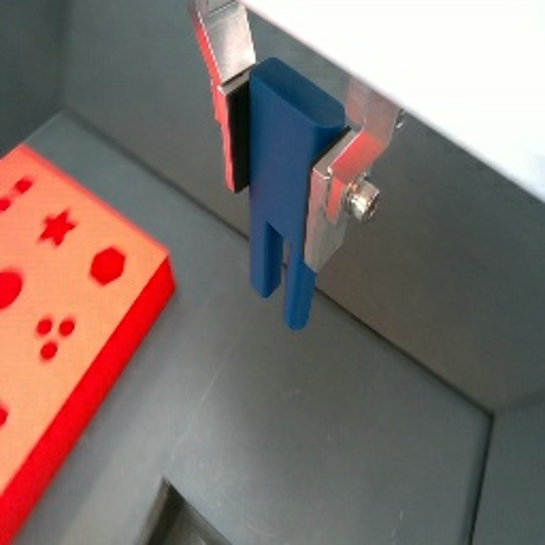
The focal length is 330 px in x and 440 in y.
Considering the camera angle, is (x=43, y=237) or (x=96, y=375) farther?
(x=43, y=237)

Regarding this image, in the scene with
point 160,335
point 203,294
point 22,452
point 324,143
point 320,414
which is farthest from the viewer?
point 203,294

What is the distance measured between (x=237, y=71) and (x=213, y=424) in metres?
0.257

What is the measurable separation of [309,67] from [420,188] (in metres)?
0.150

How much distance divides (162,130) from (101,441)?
0.946 feet

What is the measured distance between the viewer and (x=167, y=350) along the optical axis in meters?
0.346

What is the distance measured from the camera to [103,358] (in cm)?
29.9

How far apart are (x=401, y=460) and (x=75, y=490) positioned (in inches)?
11.58

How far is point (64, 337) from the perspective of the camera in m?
0.294

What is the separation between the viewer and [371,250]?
13.73 inches

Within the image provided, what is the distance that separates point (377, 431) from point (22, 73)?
558mm

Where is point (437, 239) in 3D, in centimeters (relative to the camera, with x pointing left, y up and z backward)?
(-16.8, 2.4, -32.3)

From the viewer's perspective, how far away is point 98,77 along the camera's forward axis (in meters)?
0.465

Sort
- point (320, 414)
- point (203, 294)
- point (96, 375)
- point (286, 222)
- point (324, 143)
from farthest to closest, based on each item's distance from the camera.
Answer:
point (203, 294) > point (320, 414) > point (96, 375) > point (286, 222) > point (324, 143)

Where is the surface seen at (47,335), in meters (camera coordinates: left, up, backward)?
(0.195, -0.042, -0.294)

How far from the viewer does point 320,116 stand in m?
0.110

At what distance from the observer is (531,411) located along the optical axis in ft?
0.998

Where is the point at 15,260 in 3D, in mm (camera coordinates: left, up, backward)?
(248, 9, -326)

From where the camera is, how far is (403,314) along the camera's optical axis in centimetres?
34.4

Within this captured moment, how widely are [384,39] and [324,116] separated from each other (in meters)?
0.041

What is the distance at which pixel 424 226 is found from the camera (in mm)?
326

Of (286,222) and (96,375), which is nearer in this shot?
(286,222)

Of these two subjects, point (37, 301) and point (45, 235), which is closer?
point (37, 301)
